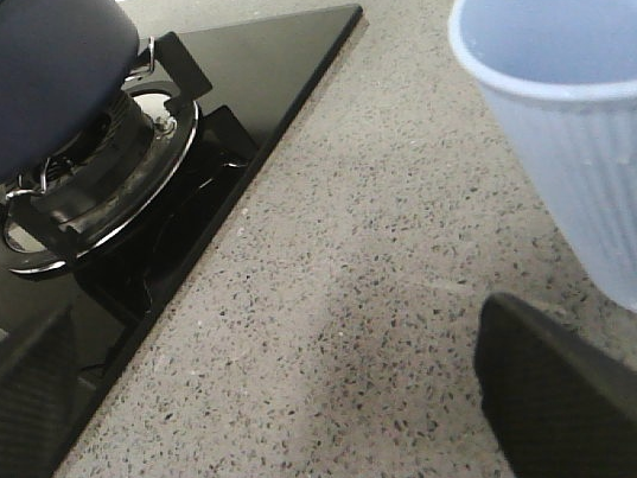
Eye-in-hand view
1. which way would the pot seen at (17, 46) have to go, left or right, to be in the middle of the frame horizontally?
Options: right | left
right
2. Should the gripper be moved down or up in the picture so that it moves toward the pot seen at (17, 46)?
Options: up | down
up
